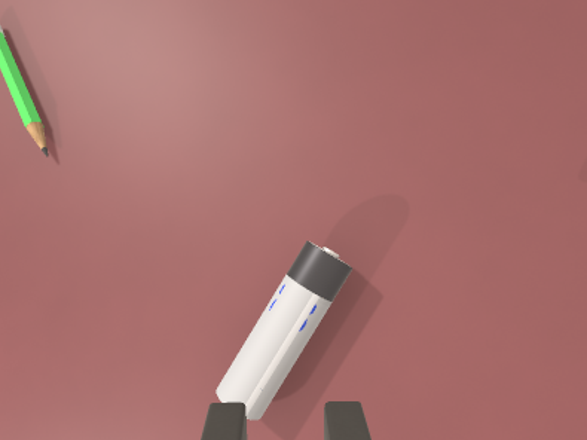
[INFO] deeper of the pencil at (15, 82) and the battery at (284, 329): The pencil.
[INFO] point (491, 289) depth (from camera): 17.0 cm.
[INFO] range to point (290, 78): 20.6 cm.
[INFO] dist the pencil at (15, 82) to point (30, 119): 2.4 cm.
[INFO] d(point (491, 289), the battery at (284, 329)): 7.8 cm.
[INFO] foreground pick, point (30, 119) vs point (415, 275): Point (415, 275).
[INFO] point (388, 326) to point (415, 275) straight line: 2.2 cm.
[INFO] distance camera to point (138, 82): 22.7 cm.
